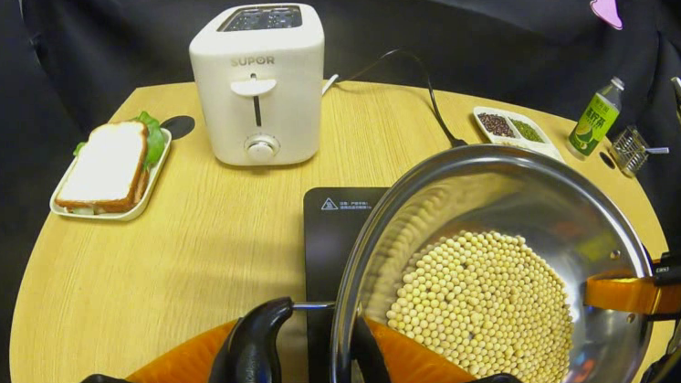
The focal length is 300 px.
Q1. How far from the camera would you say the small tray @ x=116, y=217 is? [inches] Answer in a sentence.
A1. Looking through the camera, the small tray @ x=116, y=217 is about 8.5 in away.

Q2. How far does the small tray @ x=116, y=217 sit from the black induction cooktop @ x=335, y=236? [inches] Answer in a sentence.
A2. The black induction cooktop @ x=335, y=236 and the small tray @ x=116, y=217 are 8.2 in apart.

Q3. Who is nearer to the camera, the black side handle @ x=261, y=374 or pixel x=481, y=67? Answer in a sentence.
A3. From the camera's viewpoint, the closer of the black side handle @ x=261, y=374 and pixel x=481, y=67 is the black side handle @ x=261, y=374.

